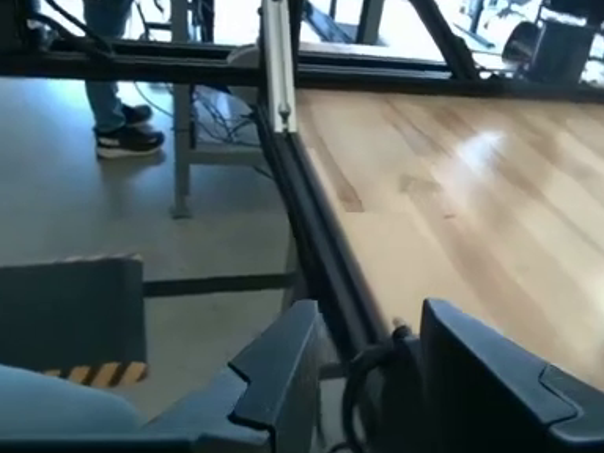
**What depth does the camera see point x=360, y=261 at in cm?**
I'd say 30.9 cm.

**depth from camera for point x=332, y=69
Give it in cm.**
Looks like 55.4 cm.

**In terms of distance from the camera, by what margin does point x=35, y=307 exceed point x=449, y=263 in cm?**
Close to 102.8 cm.

**What distance is point x=551, y=291 from the camera at in cm?**
Maybe 30.4 cm.

**What distance is point x=526, y=417 from the camera at in cm?**
The camera is 6.0 cm from point x=526, y=417.

**I'd like to know the distance between point x=332, y=69 and point x=35, y=307. Give it in cm.**
That's roughly 113.0 cm.

**Depth estimate for point x=228, y=197, please. Give it in cm.**
About 190.2 cm from the camera.

